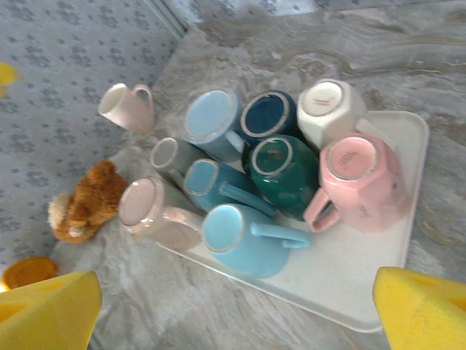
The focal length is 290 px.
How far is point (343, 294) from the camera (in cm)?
32.2
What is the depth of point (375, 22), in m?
0.458
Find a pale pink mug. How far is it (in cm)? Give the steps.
Location: (127, 107)
Opposite edges: (125, 129), (128, 87)
Size in the image = sqrt((128 - 125)**2 + (129 - 87)**2) = 42 px
Real size ~ 9.2 cm
Distance from the camera = focal length * real size / size in the image = 290 * 9.2 / 42 = 63.5 cm
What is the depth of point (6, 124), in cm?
57.9
